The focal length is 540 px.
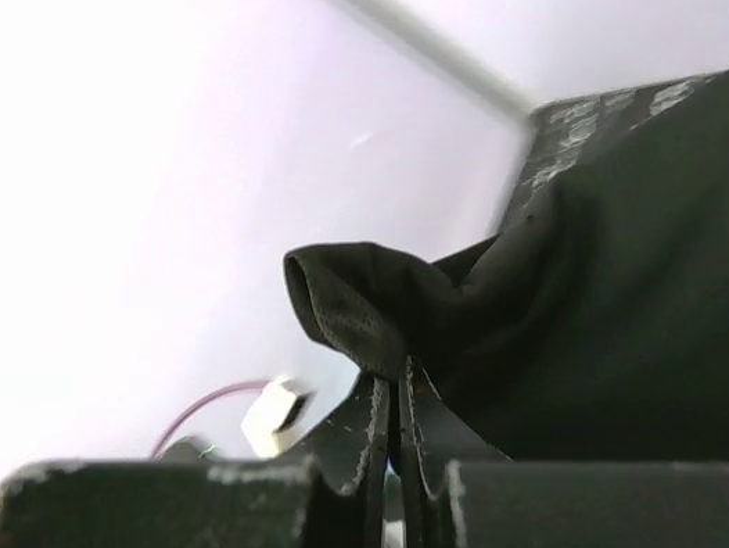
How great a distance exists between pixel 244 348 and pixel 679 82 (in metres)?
0.740

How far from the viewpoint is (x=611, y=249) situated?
176 millimetres

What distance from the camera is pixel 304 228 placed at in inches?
33.54

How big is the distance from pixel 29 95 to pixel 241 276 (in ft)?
1.121

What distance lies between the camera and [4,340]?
2.338ft

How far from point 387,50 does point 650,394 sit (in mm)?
796

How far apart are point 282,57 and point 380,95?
162mm

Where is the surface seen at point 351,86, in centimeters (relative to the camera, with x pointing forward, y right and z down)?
(84.5, -1.9, -28.7)

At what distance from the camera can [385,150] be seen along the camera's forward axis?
0.886 m

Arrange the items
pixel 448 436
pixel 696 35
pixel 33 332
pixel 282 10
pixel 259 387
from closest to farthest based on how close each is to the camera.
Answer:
pixel 448 436 → pixel 696 35 → pixel 33 332 → pixel 282 10 → pixel 259 387

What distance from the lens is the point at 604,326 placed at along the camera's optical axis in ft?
0.567

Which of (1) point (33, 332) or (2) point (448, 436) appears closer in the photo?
(2) point (448, 436)

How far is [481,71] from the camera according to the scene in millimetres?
931

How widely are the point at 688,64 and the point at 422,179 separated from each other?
42.0cm

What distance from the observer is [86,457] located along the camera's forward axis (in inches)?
30.53

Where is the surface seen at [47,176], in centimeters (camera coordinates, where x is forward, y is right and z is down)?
(70.1, -39.3, -12.0)

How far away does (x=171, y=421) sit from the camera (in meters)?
0.816

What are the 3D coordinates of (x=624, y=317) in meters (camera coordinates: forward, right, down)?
(0.171, 0.085, 0.014)

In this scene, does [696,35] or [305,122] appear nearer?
[696,35]

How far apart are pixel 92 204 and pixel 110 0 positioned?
25.2cm

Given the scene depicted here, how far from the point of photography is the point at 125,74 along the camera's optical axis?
0.718 meters

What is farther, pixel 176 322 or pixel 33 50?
pixel 176 322

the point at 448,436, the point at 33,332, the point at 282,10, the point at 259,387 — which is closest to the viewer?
the point at 448,436
